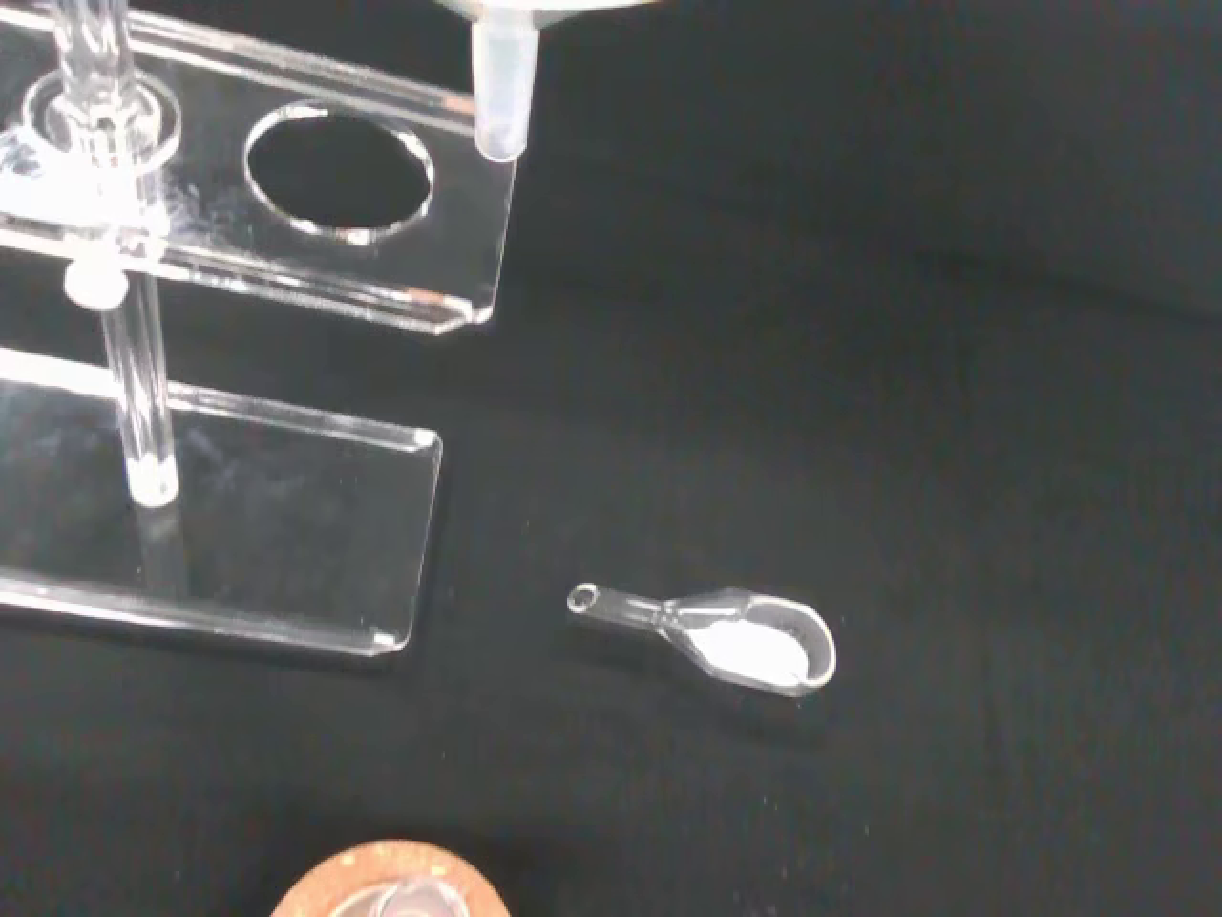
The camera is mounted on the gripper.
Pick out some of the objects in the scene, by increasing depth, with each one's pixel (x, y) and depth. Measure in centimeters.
white powder: [749, 650]; 45.9 cm
glass weighing scoop: [739, 637]; 45.9 cm

